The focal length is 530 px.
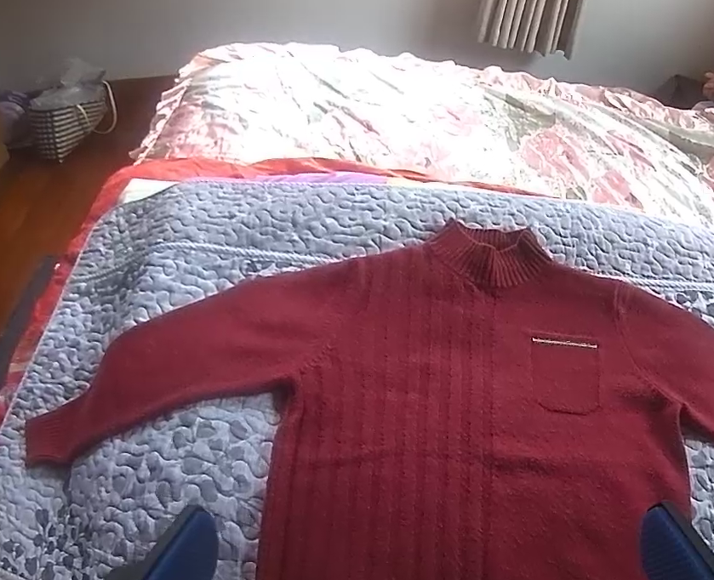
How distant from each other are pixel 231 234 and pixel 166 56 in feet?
5.635

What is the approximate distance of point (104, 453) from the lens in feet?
1.752

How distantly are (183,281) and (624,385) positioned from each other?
58.1 cm

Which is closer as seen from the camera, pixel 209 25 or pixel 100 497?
pixel 100 497

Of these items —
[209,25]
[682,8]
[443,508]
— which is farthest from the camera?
[209,25]

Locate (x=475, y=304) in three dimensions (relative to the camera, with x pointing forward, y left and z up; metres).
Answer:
(0.651, -0.150, -0.017)

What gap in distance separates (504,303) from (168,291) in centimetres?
44.3

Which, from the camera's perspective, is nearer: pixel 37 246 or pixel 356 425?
pixel 356 425

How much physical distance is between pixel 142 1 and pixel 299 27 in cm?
68.1

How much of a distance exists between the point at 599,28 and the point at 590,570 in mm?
1944

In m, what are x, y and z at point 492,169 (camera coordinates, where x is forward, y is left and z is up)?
(1.175, -0.309, 0.288)

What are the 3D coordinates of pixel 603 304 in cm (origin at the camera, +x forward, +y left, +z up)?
(63.4, -32.4, -1.3)

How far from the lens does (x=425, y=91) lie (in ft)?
4.502

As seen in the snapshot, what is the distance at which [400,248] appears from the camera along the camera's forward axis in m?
0.703

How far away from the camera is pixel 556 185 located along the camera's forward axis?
3.759ft

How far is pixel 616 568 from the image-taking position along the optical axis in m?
0.433

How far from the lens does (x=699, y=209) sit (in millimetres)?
1097

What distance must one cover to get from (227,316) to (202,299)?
0.052 metres

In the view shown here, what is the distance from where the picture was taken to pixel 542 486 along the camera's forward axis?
493 millimetres

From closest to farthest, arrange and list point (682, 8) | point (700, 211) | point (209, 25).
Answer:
point (700, 211)
point (682, 8)
point (209, 25)

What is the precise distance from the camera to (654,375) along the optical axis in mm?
567

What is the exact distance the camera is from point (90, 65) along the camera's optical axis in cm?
197.7

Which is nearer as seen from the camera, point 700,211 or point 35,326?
point 35,326
